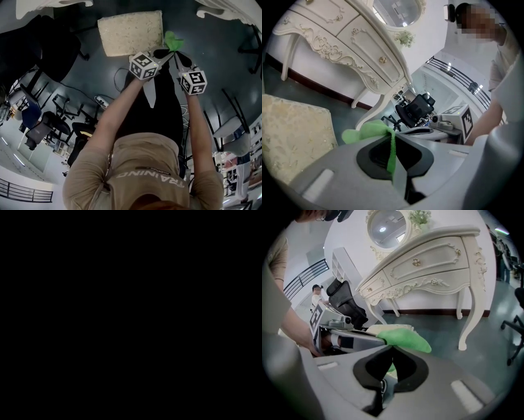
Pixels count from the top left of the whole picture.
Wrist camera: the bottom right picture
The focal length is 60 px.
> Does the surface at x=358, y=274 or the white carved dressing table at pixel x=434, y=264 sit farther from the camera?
the surface at x=358, y=274
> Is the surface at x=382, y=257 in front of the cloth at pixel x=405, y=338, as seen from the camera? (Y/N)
N
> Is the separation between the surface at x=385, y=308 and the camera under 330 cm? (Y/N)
Y
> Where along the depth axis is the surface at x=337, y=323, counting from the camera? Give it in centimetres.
around 10.8 cm
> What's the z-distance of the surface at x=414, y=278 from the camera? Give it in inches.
around 10.5 in
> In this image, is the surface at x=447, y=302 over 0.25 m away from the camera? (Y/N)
Y
